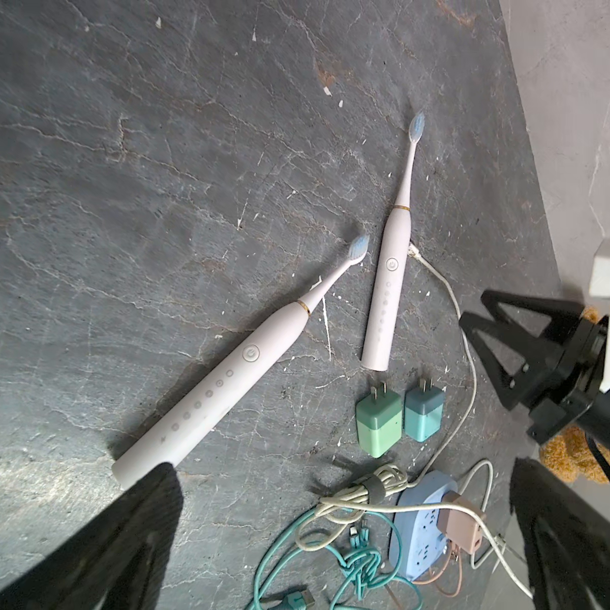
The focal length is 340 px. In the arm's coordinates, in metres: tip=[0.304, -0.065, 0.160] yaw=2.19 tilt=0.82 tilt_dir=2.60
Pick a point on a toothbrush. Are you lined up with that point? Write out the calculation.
Toothbrush: pixel (178, 433)
Where the gripper would land if it went straight down: (171, 351)
Offset right in the picture ≈ -0.006 m, after correcting for the viewing angle (in raw pixels, the point is right of the landing spot)
Offset up in the picture ≈ -0.038 m
Picture right, in the arm's axes = (cos(yaw), sin(yaw)) = (cos(2.19), sin(2.19)) = (-0.580, 0.814)
Picture up, in the arm's axes = (-sin(yaw), cos(yaw)) = (-0.814, -0.580)
Move = offset right × picture right + offset up × picture up = -0.006 × (-0.580, 0.814) + (-0.038) × (-0.814, -0.580) = (0.034, 0.017) m
Goal = tip + move = (0.304, -0.065) + (0.034, 0.017) = (0.338, -0.048) m
Distance to move = √(0.034² + 0.017²) = 0.038 m
Lined up (within 0.02 m)? 0.038 ≥ 0.02, so no
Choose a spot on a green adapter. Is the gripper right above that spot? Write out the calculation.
Green adapter: pixel (381, 407)
Where the gripper would land if it went straight down: (171, 351)
Offset right in the picture ≈ 0.165 m
Offset up in the picture ≈ -0.084 m
Picture right, in the arm's axes = (cos(yaw), sin(yaw)) = (cos(2.19), sin(2.19)) = (-0.580, 0.814)
Picture up, in the arm's axes = (-sin(yaw), cos(yaw)) = (-0.814, -0.580)
Move = offset right × picture right + offset up × picture up = 0.165 × (-0.580, 0.814) + (-0.084) × (-0.814, -0.580) = (-0.027, 0.183) m
Goal = tip + move = (0.304, -0.065) + (-0.027, 0.183) = (0.277, 0.118) m
Distance to move = √((-0.027)² + 0.183²) = 0.185 m
Lined up (within 0.02 m)? 0.185 ≥ 0.02, so no
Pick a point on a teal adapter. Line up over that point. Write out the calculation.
Teal adapter: pixel (425, 399)
Where the gripper would land if it went straight down: (171, 351)
Offset right in the picture ≈ 0.237 m
Offset up in the picture ≈ -0.101 m
Picture right, in the arm's axes = (cos(yaw), sin(yaw)) = (cos(2.19), sin(2.19)) = (-0.580, 0.814)
Picture up, in the arm's axes = (-sin(yaw), cos(yaw)) = (-0.814, -0.580)
Move = offset right × picture right + offset up × picture up = 0.237 × (-0.580, 0.814) + (-0.101) × (-0.814, -0.580) = (-0.055, 0.251) m
Goal = tip + move = (0.304, -0.065) + (-0.055, 0.251) = (0.249, 0.186) m
Distance to move = √((-0.055)² + 0.251²) = 0.257 m
Lined up before moving (within 0.02 m)? 0.257 ≥ 0.02, so no
